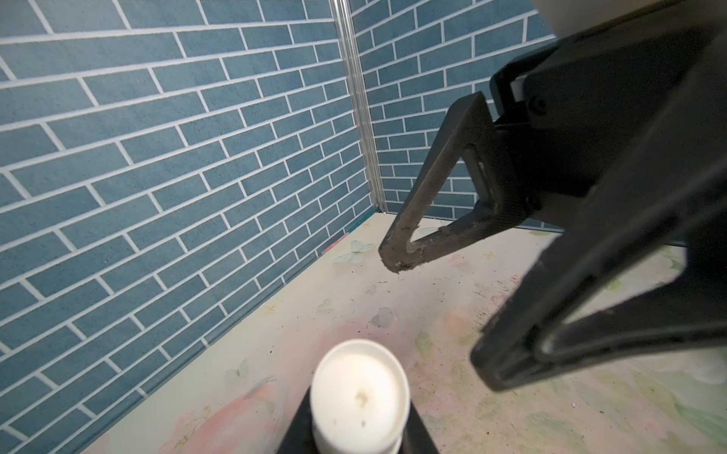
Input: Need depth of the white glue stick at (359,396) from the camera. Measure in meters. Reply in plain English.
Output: The white glue stick at (359,396) lies at roughly 0.059 meters from the camera.
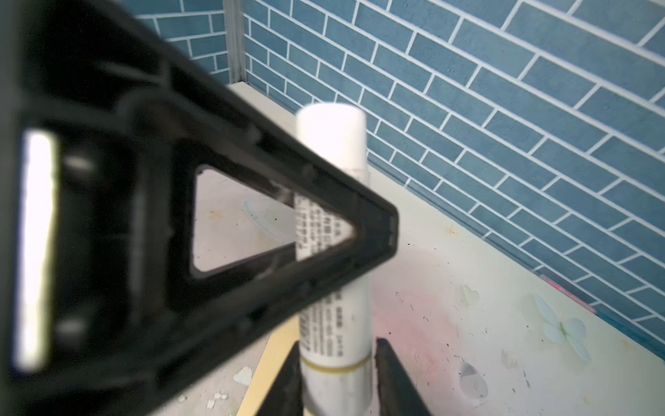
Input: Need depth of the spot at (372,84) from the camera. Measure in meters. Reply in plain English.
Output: The spot at (372,84) lies at roughly 0.510 meters from the camera.
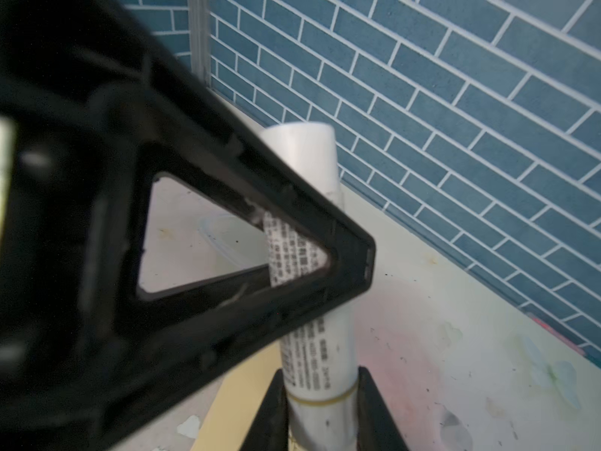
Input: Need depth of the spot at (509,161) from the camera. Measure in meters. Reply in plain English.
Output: The spot at (509,161) lies at roughly 0.394 meters from the camera.
